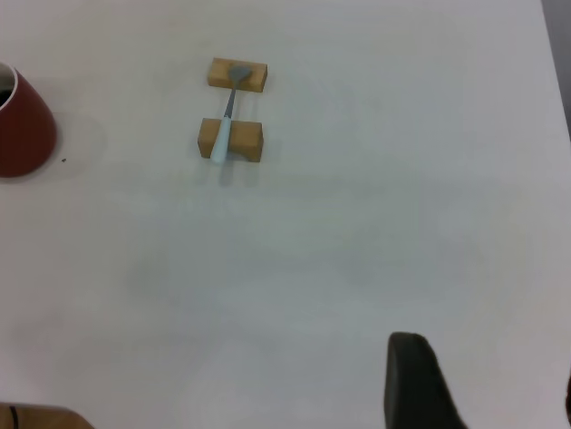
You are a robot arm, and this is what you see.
Query: Along the viewing direction, how far away is the surface at (490, 96)?
A. 59.7cm
B. 87.4cm
Result: A
Query: closest to cam between the surface at (420, 390) and the surface at (138, 171)?
A. the surface at (420, 390)
B. the surface at (138, 171)
Result: A
Query: What is the distance between the camera and the surface at (195, 382)?
A. 45.5cm
B. 23.1cm
Result: A
Query: is the surface at (324, 365) more distant from the lens than the surface at (500, 106)
A. Yes
B. No
Result: B
Query: how far away is the surface at (519, 46) from the camera in this shot
A. 32.4cm
B. 63.1cm
Result: B
